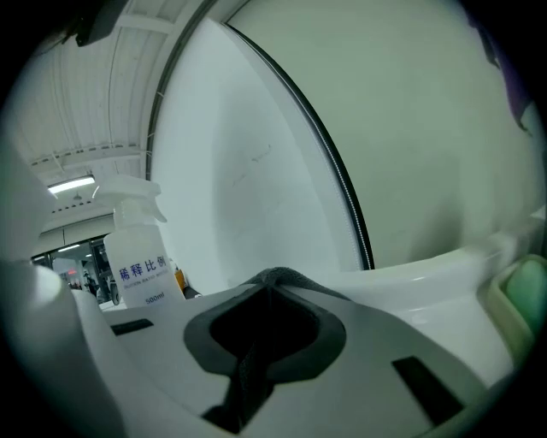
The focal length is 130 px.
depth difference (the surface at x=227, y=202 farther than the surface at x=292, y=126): 10.7 centimeters
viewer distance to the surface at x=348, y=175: 26.3 centimeters
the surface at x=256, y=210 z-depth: 21.9 centimeters
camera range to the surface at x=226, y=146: 23.9 centimeters
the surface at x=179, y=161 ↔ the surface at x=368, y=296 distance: 69.9 centimeters
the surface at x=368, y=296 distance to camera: 10.2 centimeters
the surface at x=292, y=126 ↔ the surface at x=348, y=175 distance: 18.0 centimeters
